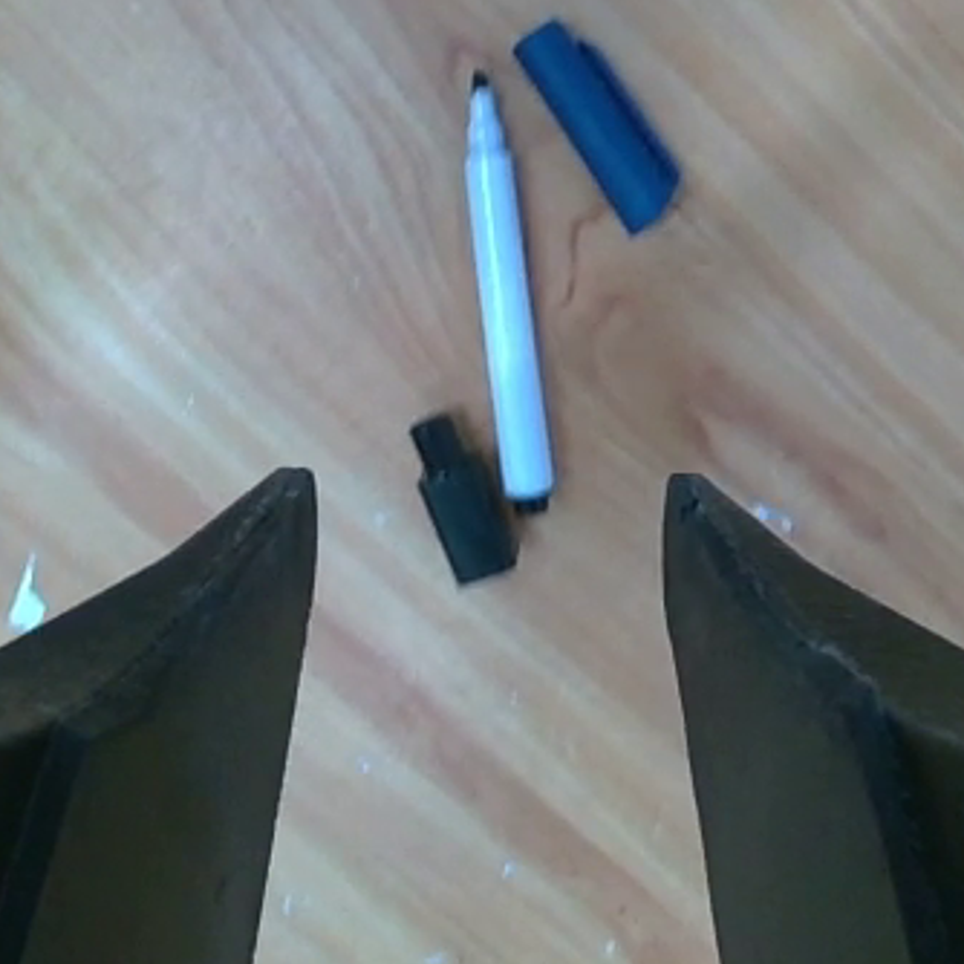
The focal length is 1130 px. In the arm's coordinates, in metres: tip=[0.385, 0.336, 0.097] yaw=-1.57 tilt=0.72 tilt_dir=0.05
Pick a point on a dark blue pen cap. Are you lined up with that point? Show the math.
Dark blue pen cap: pixel (598, 114)
Spot straight below the gripper: (481, 389)
Gap right in the picture ≈ 0.022 m
Gap up in the picture ≈ 0.054 m
Picture right, in the arm's axes = (cos(yaw), sin(yaw)) = (cos(-1.57), sin(-1.57)) = (0.001, -1.000)
Picture up, in the arm's axes = (-sin(yaw), cos(yaw)) = (1.000, 0.001)
Move = gap right * picture right + gap up * picture up = 0.022 * (0.001, -1.000) + 0.054 * (1.000, 0.001) = (0.054, -0.022) m
Target = tip + move = (0.385, 0.336) + (0.054, -0.022) = (0.439, 0.314) m
Length of the move = sqrt(0.054^2 + (-0.022)^2) = 0.058 m
Lined up (within 0.02 m)? 0.058 >= 0.02, so no
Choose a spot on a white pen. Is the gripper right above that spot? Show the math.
White pen: pixel (526, 471)
Spot straight below the gripper: (481, 389)
Gap right in the picture ≈ 0.009 m
Gap up in the picture ≈ -0.014 m
Picture right, in the arm's axes = (cos(yaw), sin(yaw)) = (cos(-1.57), sin(-1.57)) = (0.001, -1.000)
Picture up, in the arm's axes = (-sin(yaw), cos(yaw)) = (1.000, 0.001)
Move = gap right * picture right + gap up * picture up = 0.009 * (0.001, -1.000) + (-0.014) * (1.000, 0.001) = (-0.014, -0.009) m
Target = tip + move = (0.385, 0.336) + (-0.014, -0.009) = (0.371, 0.327) m
Length of the move = sqrt((-0.014)^2 + (-0.009)^2) = 0.017 m
Lined up (within 0.02 m)? 0.017 < 0.02, so yes
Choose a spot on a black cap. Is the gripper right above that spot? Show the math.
Black cap: pixel (463, 503)
Spot straight below the gripper: (481, 389)
Gap right in the picture ≈ -0.003 m
Gap up in the picture ≈ -0.021 m
Picture right, in the arm's axes = (cos(yaw), sin(yaw)) = (cos(-1.57), sin(-1.57)) = (0.001, -1.000)
Picture up, in the arm's axes = (-sin(yaw), cos(yaw)) = (1.000, 0.001)
Move = gap right * picture right + gap up * picture up = -0.003 * (0.001, -1.000) + (-0.021) * (1.000, 0.001) = (-0.021, 0.003) m
Target = tip + move = (0.385, 0.336) + (-0.021, 0.003) = (0.364, 0.339) m
Length of the move = sqrt((-0.021)^2 + 0.003^2) = 0.021 m
Lined up (within 0.02 m)? 0.021 >= 0.02, so no
